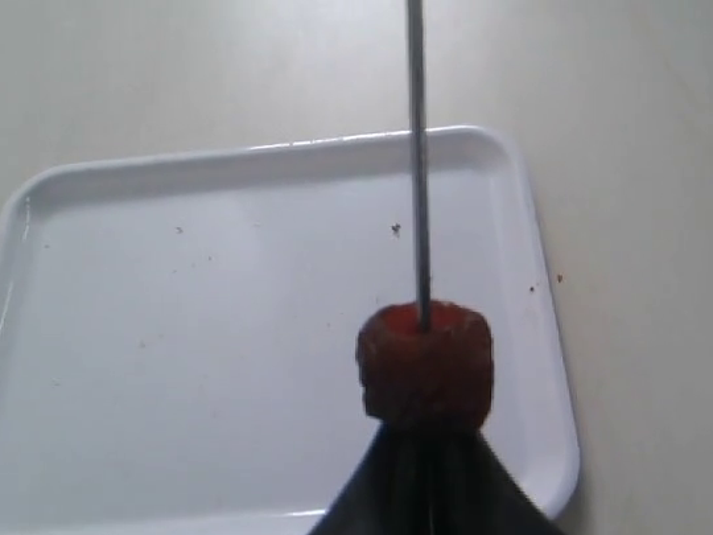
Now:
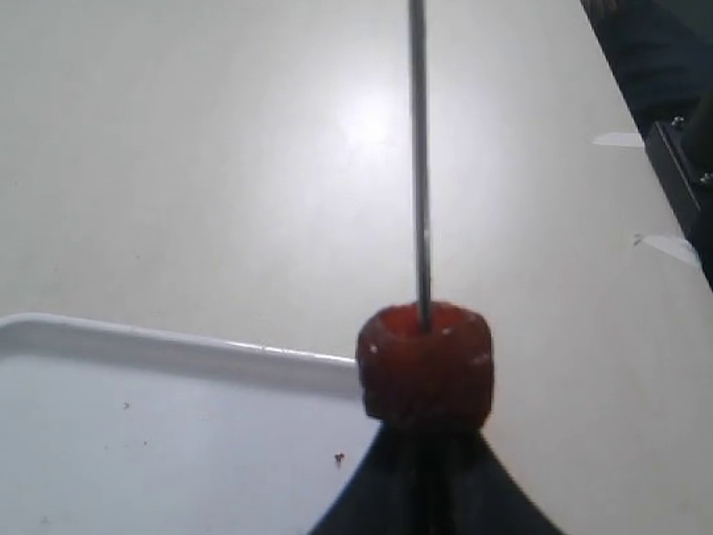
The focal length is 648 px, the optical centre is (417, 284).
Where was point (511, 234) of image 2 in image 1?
out of view
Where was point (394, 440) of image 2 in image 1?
on the gripper
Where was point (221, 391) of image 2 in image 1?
[262, 195]
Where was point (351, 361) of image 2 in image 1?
[382, 135]
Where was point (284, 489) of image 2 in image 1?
[350, 268]
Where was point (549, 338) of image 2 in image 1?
[583, 61]
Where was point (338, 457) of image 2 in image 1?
[393, 228]
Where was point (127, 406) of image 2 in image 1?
[179, 228]
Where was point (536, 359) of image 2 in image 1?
[573, 87]
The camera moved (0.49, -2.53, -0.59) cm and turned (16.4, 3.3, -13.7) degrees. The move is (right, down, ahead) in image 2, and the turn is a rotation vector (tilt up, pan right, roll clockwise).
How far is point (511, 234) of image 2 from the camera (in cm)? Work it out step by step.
Match in image 1: out of view, so can't triangulate
Estimated depth ≈ 42.7 cm
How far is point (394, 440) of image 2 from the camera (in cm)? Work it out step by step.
Match in image 1: it moves with the camera, so can't triangulate
Estimated depth ≈ 10.2 cm
